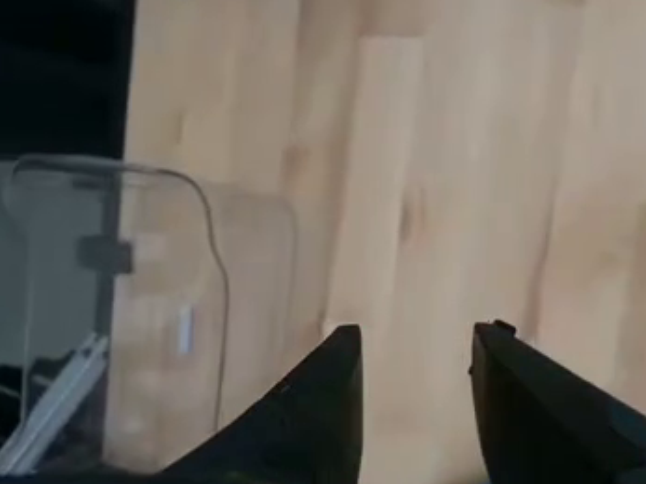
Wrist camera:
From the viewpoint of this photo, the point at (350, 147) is 398 mm away.
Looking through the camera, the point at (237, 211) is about 440 mm away.
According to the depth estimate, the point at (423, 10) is 370 mm from the camera.
